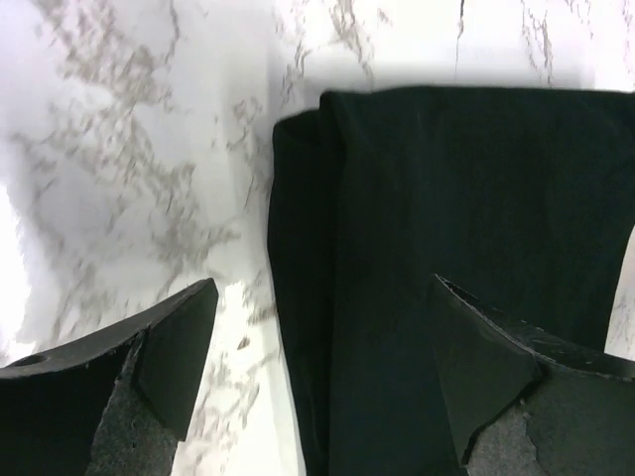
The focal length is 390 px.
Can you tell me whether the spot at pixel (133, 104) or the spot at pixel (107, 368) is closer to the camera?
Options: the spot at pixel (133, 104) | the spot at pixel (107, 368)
the spot at pixel (107, 368)
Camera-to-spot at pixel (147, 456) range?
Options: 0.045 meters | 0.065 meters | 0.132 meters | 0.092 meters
0.092 meters
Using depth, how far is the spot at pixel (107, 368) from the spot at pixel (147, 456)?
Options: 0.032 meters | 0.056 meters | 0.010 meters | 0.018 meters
0.032 meters
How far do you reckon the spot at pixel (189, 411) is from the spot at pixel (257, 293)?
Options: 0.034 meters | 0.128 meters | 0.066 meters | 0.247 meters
0.066 meters
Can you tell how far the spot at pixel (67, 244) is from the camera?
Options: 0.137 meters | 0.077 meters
0.137 meters
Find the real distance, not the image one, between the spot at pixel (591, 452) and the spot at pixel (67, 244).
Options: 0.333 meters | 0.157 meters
0.157 meters
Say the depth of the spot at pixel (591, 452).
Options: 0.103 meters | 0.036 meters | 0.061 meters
0.061 meters
